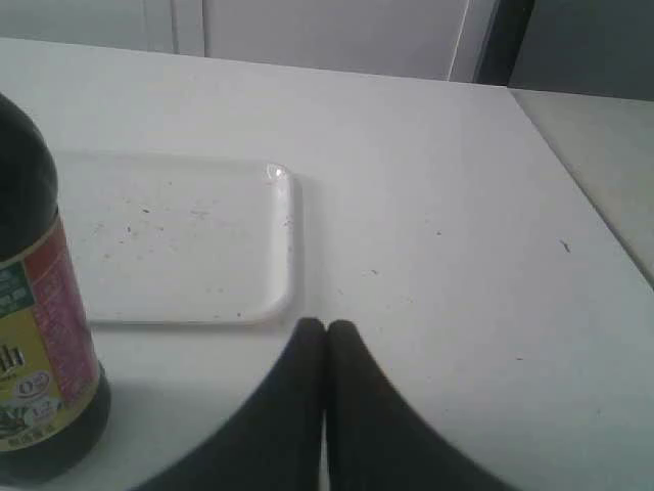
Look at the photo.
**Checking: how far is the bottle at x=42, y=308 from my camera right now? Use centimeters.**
17.8 centimeters

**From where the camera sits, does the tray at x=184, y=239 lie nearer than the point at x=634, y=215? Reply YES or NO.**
YES

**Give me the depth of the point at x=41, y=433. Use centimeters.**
20.8 centimeters

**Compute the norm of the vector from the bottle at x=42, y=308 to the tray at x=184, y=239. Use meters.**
0.202 meters

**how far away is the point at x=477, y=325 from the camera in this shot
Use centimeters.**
34.0 centimeters

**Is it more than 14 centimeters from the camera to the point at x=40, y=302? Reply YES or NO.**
YES

